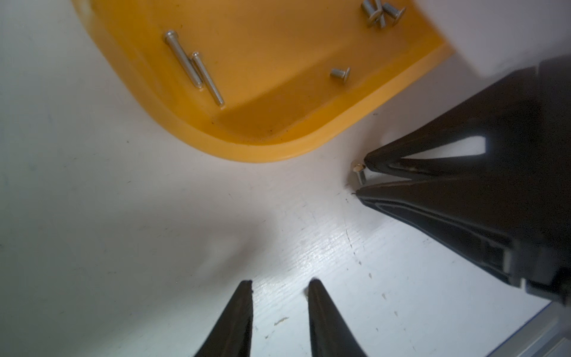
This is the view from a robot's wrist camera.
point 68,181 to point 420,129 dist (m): 0.210
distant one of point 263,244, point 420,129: point 263,244
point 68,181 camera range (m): 0.120
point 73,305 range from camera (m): 0.120
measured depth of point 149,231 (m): 0.126
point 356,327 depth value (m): 0.146
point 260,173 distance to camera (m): 0.136
